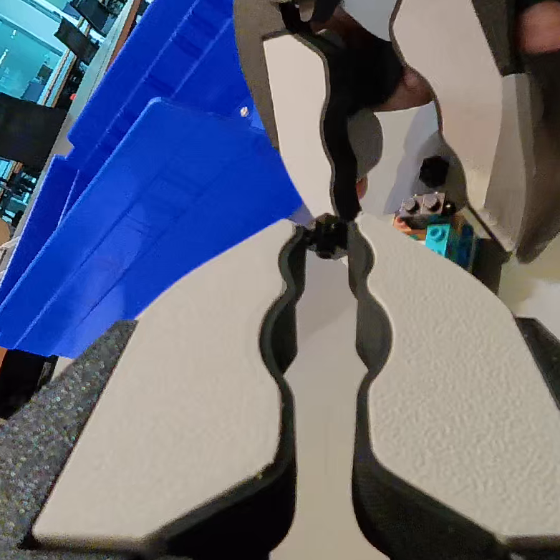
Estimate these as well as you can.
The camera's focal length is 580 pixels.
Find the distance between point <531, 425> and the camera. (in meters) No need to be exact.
It's about 0.07 meters away.
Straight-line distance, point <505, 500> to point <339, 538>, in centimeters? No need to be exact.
Estimated: 16 centimeters.
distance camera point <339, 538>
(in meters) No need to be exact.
It's about 0.21 meters away.
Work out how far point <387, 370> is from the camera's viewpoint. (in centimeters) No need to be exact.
It's about 8 centimeters away.
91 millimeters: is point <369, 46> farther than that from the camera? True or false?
true
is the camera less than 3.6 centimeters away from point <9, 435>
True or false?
false
